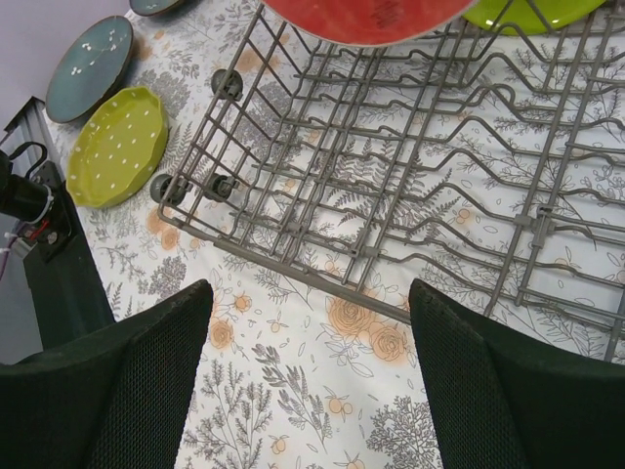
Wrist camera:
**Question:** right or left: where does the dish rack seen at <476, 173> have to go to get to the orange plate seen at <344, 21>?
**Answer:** left

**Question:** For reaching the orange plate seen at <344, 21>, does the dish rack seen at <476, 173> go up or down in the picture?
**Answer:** up

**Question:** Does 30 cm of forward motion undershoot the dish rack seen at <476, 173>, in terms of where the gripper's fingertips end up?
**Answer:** no

